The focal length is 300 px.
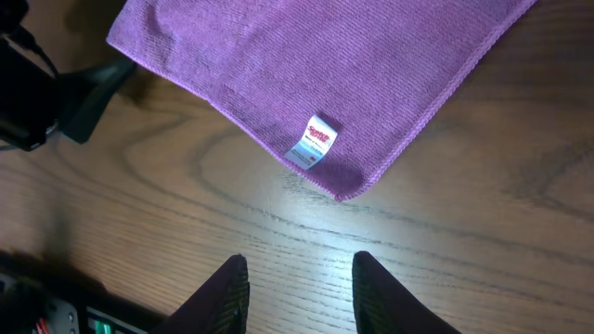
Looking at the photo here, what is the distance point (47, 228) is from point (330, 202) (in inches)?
14.79

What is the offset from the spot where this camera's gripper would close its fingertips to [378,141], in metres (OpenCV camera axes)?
(0.053, -0.050, 0.096)

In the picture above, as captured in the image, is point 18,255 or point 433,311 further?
point 18,255

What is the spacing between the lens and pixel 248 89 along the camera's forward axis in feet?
0.728

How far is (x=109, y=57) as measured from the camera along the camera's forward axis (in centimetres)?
28.2

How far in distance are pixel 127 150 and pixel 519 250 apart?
1.046ft

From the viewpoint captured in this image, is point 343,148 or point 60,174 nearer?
point 343,148

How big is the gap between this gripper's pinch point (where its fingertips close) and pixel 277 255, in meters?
0.146

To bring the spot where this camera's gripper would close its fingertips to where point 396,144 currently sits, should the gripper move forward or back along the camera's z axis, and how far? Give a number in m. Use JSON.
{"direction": "forward", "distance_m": 0.088}

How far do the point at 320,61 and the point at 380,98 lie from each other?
0.153 ft

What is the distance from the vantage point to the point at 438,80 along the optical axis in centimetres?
17.2

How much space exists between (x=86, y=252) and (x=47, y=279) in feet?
0.261

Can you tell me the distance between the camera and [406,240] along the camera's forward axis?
193mm

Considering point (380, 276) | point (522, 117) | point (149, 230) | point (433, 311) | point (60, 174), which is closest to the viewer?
point (380, 276)

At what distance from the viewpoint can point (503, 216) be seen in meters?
0.168

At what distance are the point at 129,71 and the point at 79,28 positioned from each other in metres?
0.119

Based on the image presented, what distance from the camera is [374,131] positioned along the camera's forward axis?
19.1cm

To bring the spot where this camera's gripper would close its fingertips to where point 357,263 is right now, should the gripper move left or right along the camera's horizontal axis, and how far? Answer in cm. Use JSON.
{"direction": "right", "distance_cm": 1.9}

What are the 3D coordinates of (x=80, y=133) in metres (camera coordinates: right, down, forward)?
(-0.169, -0.026, 0.236)

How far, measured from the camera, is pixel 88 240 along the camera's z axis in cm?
34.0

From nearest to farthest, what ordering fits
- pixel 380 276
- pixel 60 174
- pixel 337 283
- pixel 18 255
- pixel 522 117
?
1. pixel 380 276
2. pixel 522 117
3. pixel 337 283
4. pixel 60 174
5. pixel 18 255

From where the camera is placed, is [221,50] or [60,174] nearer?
[221,50]

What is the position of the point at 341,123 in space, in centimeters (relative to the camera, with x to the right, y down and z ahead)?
(3.1, -2.8, 19.9)

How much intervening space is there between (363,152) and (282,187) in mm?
66

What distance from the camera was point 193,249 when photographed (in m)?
0.272

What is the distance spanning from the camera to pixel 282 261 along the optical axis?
0.768 feet

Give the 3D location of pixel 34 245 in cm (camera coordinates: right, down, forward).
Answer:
(-34.2, 10.5, 39.3)
